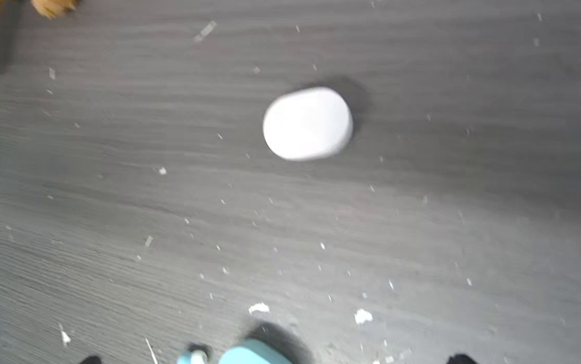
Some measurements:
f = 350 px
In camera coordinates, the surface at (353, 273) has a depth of 23.8 centimeters.
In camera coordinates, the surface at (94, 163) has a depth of 32.5 centimeters.
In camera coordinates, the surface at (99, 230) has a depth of 31.7 centimeters.
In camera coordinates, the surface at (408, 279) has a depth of 22.6 centimeters.
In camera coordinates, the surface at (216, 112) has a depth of 28.2 centimeters.
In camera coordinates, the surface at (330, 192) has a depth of 24.6 centimeters.
